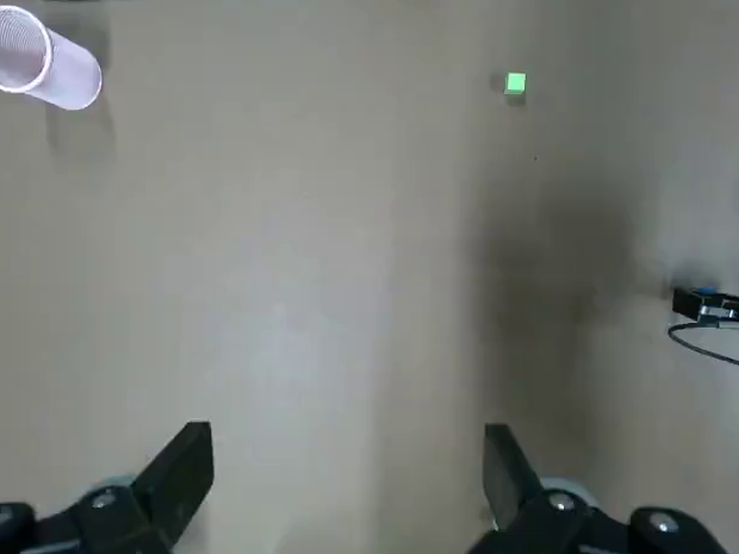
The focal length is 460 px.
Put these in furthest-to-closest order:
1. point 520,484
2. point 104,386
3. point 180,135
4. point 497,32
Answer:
point 104,386
point 180,135
point 497,32
point 520,484

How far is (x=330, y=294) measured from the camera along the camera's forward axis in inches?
24.40

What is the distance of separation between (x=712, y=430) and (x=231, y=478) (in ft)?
2.169

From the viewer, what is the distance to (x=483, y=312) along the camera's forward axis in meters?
0.609

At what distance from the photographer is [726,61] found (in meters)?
0.557

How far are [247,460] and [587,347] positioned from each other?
19.38 inches

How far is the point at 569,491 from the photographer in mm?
96

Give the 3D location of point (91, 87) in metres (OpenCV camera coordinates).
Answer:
(-0.362, -0.247, 0.604)

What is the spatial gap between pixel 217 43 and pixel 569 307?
0.571 meters

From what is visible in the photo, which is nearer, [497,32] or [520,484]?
[520,484]

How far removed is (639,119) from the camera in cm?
57.1

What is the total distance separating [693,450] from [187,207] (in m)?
0.753

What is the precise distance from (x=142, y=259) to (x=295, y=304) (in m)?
0.219

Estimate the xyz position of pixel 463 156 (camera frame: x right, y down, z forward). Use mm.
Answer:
(120, -154, 591)

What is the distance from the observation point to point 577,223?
23.19 inches

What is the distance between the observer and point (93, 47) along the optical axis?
23.99 inches

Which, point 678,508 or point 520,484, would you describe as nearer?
point 520,484

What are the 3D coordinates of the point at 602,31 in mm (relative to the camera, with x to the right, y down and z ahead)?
(287, -303, 564)

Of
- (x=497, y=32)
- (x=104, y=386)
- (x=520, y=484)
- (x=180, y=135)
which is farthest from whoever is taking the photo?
(x=104, y=386)

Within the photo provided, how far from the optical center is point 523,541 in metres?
0.078

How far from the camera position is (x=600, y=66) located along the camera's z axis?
1.864ft

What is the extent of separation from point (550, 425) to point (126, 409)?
59.1cm
